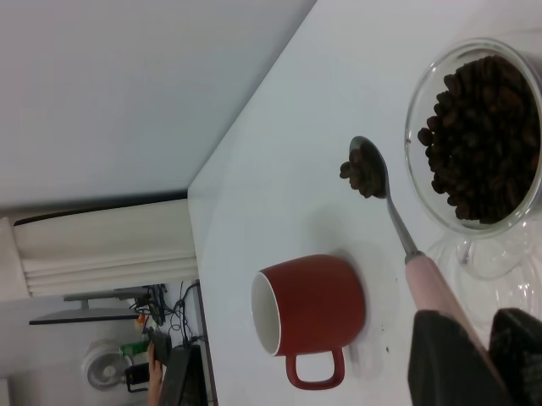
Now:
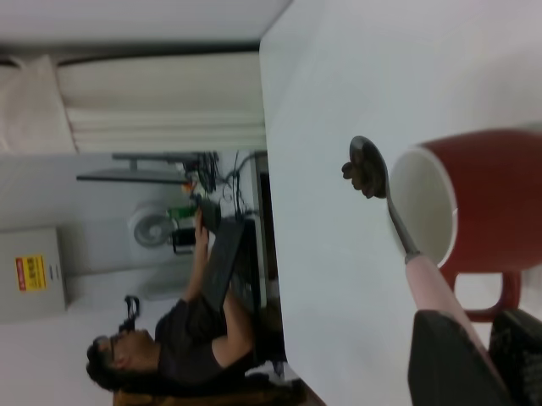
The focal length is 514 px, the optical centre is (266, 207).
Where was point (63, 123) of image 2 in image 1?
[19, 273]
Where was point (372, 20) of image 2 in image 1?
[253, 181]
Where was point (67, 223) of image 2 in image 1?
[19, 372]
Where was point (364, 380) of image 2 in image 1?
out of view
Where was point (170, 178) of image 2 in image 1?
[121, 314]
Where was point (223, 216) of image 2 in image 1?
[173, 346]
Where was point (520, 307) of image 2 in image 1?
[353, 377]
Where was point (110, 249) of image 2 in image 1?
[63, 394]
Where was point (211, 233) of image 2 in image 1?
[163, 366]
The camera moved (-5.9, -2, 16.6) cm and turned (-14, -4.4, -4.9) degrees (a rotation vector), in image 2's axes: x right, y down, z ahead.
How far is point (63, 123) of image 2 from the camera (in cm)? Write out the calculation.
Match in image 1: (19, 273)
Lens distortion: small
Without the rotation = (19, 273) rotated by (14, 4.4, 4.9) degrees = (66, 128)
Shift in y = 128 − 123 = 5 px, too small to triangulate
Depth ≈ 82.6 cm
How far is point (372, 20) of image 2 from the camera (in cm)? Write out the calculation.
Match in image 1: (253, 181)
Lens distortion: small
Without the rotation = (253, 181) rotated by (14, 4.4, 4.9) degrees = (301, 52)
Shift in x = 301 − 372 = -71 px
Pixels from centre = 301 − 266 = 35 px
Depth = (focal length × move right − pixels from centre × move ahead) ÷ shift = (514 × (-5.9) − 35 × 16.6) ÷ (-71) = (-3032.6 − 581) ÷ (-71) = -3613.6 ÷ (-71) = 50.9 cm
